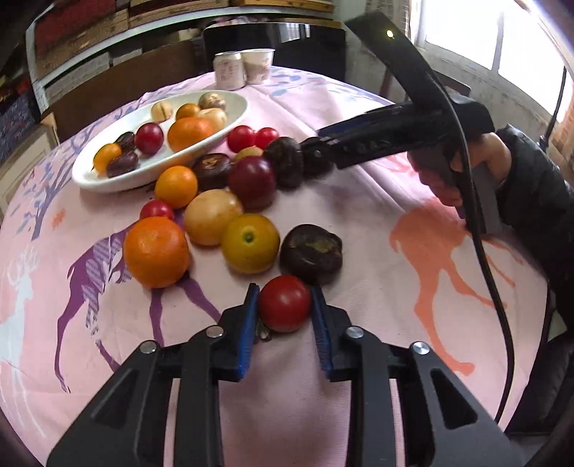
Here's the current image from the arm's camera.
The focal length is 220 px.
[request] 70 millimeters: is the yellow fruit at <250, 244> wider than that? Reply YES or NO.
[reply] NO
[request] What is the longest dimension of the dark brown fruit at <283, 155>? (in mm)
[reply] 43
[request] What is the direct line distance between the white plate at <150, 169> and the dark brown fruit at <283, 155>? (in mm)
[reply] 113
